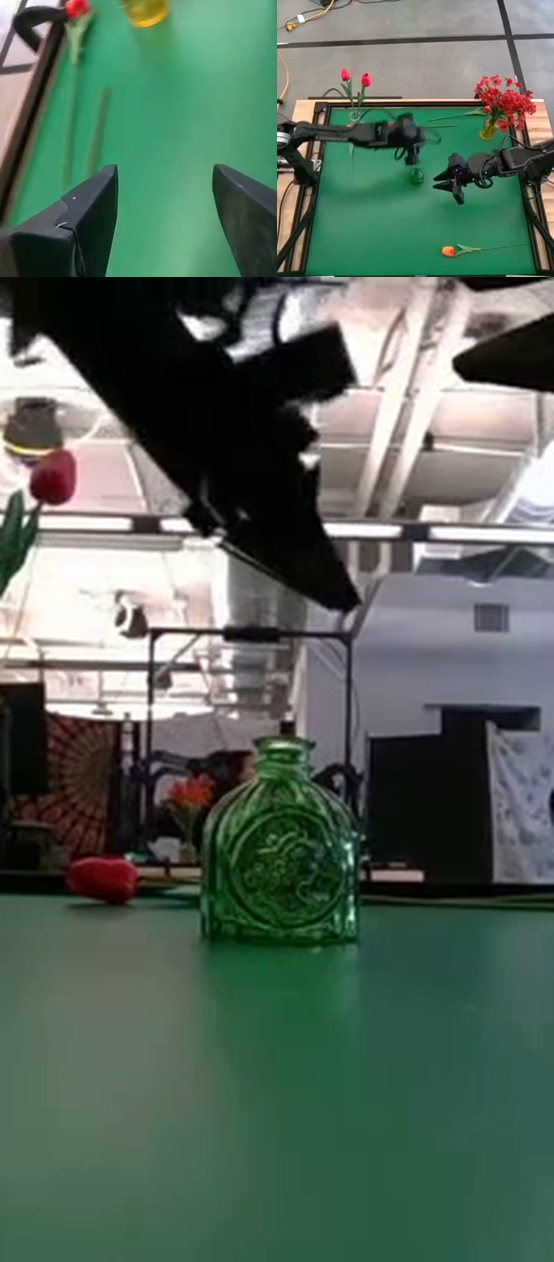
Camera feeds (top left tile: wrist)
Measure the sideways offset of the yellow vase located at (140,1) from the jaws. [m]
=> 0.012 metres to the left.
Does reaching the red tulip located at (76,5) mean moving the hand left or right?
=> Left!
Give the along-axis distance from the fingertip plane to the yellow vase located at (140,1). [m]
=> Roughly 0.302 metres ahead of the tips.
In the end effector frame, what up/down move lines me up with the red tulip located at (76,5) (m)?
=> You need 0.101 metres up.
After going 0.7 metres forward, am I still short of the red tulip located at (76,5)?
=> No.
